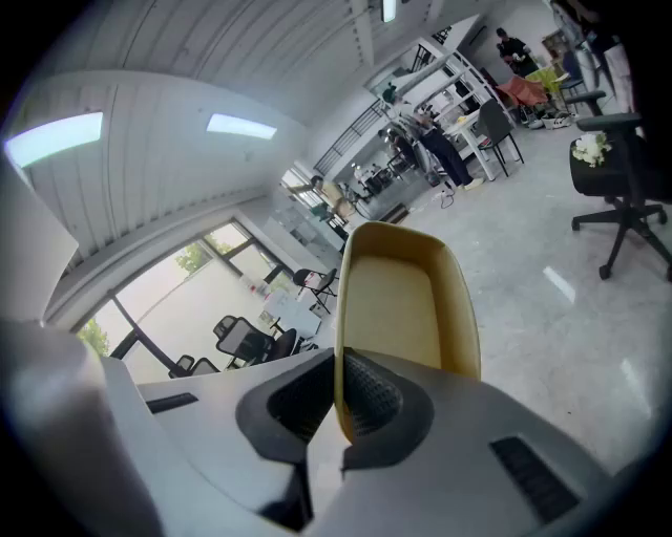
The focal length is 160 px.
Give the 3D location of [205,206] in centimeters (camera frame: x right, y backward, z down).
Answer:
(-223.1, -209.2, -105.7)

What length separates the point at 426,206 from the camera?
2.324 meters

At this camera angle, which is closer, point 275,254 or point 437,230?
point 437,230

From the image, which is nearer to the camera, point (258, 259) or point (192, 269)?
point (192, 269)

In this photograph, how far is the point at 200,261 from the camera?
2.021m

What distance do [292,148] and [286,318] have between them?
11.608 feet

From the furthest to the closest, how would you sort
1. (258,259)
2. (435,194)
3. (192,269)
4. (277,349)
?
(258,259) > (435,194) > (192,269) > (277,349)

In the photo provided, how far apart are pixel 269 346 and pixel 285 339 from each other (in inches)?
13.61

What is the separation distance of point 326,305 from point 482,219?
2.396 m

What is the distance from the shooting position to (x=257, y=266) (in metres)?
2.817

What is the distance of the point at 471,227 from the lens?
1202 mm

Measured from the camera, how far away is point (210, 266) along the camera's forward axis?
2.123 meters

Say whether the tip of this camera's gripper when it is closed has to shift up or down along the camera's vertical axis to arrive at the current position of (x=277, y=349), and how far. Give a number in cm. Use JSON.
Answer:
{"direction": "down", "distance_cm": 83.6}

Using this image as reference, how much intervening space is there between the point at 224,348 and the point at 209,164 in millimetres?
2484

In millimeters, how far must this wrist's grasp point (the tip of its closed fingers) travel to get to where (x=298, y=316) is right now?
2182

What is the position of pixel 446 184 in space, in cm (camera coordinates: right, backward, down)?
(158.3, -192.0, -125.8)

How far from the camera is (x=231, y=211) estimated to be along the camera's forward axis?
2610 mm

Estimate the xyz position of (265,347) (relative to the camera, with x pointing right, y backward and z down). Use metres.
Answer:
(-0.900, -1.724, 0.955)

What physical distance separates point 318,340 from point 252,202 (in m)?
3.112

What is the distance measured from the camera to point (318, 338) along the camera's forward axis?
203.1cm

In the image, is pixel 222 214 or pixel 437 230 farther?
pixel 222 214

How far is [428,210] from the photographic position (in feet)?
7.118

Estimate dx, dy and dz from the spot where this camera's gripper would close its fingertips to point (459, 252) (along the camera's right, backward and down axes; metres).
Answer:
(1.024, -1.053, -0.198)

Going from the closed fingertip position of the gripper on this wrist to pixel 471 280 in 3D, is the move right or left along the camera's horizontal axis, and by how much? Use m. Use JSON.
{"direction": "right", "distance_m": 0.908}

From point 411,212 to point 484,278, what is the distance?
2193mm

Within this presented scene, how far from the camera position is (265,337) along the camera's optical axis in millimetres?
1755

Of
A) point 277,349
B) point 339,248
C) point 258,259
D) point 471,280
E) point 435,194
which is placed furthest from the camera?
point 339,248
